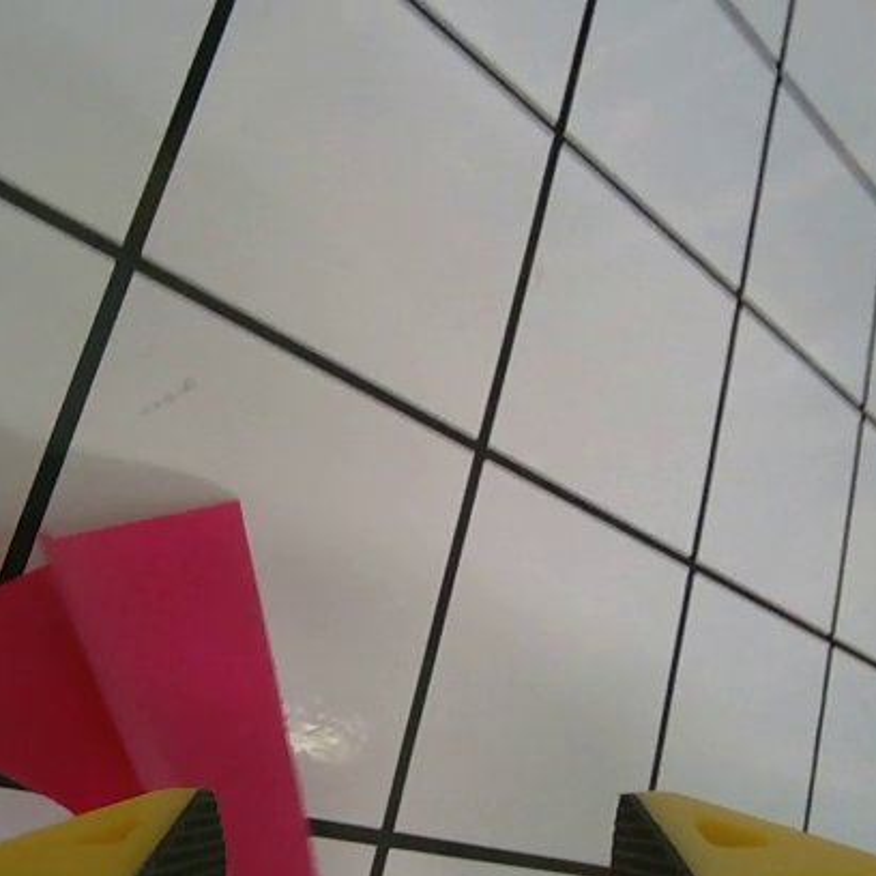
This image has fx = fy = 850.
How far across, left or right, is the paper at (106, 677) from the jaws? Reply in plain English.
The left-right offset of the paper at (106, 677) with respect to the end effector is 2.3 inches to the left.
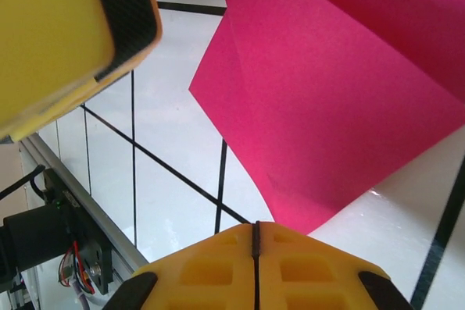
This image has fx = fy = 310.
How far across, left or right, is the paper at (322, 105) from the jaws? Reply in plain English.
The left-right offset of the paper at (322, 105) with respect to the end effector is 0.9 inches to the right.
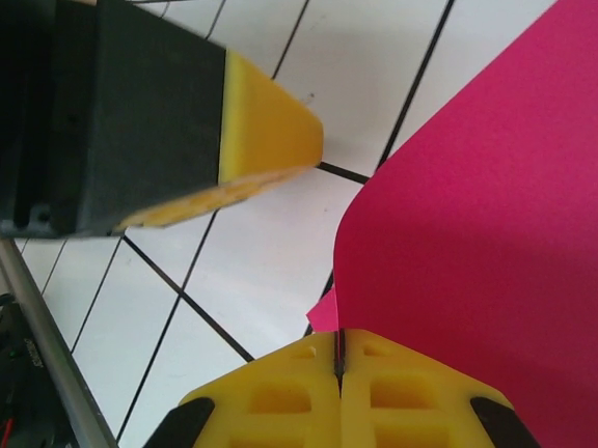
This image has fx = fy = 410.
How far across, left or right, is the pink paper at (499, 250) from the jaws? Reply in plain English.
The left-right offset of the pink paper at (499, 250) with respect to the end effector is 2.0 inches to the right.
